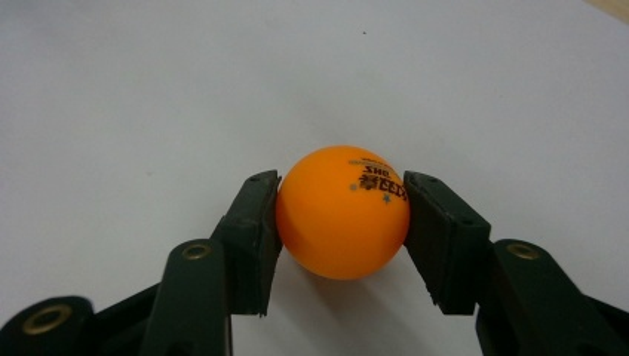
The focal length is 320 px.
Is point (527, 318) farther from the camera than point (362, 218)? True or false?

False.

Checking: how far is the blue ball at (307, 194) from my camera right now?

I can't tell, because I don't see any blue ball.

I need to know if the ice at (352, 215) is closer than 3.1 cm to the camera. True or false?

I can't spot any ice.

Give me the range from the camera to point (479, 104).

15.4 cm.

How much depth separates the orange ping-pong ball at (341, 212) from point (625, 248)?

5.4 cm.

